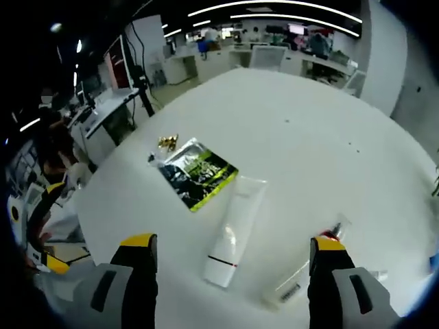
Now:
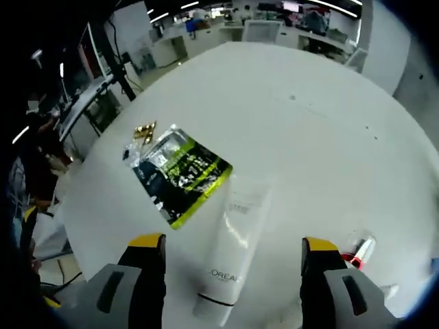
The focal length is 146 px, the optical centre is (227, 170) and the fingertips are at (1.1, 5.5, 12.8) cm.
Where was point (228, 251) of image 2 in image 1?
[233, 225]
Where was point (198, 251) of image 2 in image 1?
[209, 228]
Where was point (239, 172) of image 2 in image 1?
[242, 174]
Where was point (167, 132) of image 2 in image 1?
[188, 143]
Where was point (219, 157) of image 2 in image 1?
[228, 164]
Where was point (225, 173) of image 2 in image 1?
[233, 175]
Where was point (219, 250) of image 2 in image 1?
[227, 225]
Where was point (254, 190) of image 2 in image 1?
[254, 185]
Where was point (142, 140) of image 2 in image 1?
[166, 148]
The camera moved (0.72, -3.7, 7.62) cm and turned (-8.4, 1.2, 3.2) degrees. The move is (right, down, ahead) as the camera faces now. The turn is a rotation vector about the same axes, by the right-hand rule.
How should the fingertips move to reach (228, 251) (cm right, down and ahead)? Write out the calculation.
Match in image 1: (233, 225)
Lens distortion: too large to triangulate
Estimated depth: about 14.1 cm
Right of the camera: about 0.0 cm
Down from the camera: about 8.7 cm
From the fingertips = (right, down, depth) - fingertips = (0.0, 8.7, 14.1) - (1.1, 5.5, 12.8) = (-1.1, 3.2, 1.3) cm
Between the fingers? no
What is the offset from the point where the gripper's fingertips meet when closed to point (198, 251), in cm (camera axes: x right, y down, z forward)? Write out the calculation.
Match in image 1: (209, 228)
Lens distortion: too large to triangulate
Estimated depth: about 15.8 cm
Right of the camera: about -3.6 cm
Down from the camera: about 10.1 cm
From the fingertips = (right, down, depth) - fingertips = (-3.6, 10.1, 15.8) - (1.1, 5.5, 12.8) = (-4.7, 4.6, 3.0) cm
Between the fingers? no
